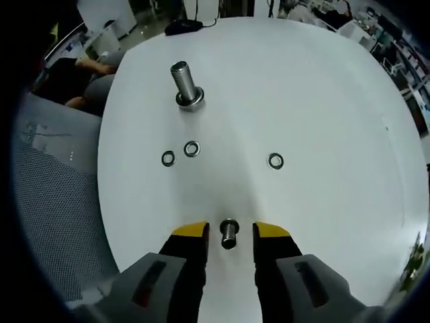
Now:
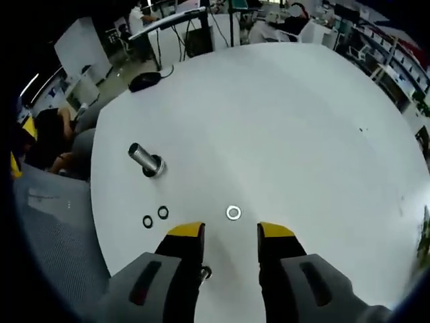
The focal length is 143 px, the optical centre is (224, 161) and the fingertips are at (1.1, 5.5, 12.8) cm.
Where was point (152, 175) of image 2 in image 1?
[186, 105]
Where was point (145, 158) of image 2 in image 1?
[187, 82]
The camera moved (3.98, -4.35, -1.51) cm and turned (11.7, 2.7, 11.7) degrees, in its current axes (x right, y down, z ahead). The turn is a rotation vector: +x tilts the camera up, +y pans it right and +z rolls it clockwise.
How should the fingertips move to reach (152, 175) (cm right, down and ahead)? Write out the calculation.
Same point in image 1: (186, 105)
Lens distortion: too large to triangulate
Depth by eye ≈ 18.4 cm
Right of the camera ≈ -10.3 cm
Down from the camera ≈ 2.0 cm
From the fingertips = (right, down, depth) - fingertips = (-10.3, 2.0, 18.4) - (1.1, 5.5, 12.8) = (-11.4, -3.5, 5.6) cm
Would closing now pinch that exact spot? no
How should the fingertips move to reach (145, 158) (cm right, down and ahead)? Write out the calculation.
Same point in image 1: (187, 82)
Lens distortion: too large to triangulate
Depth by eye ≈ 16.0 cm
Right of the camera ≈ -10.0 cm
Down from the camera ≈ -0.4 cm
From the fingertips = (right, down, depth) - fingertips = (-10.0, -0.4, 16.0) - (1.1, 5.5, 12.8) = (-11.1, -5.9, 3.2) cm
Would closing now pinch that exact spot? no
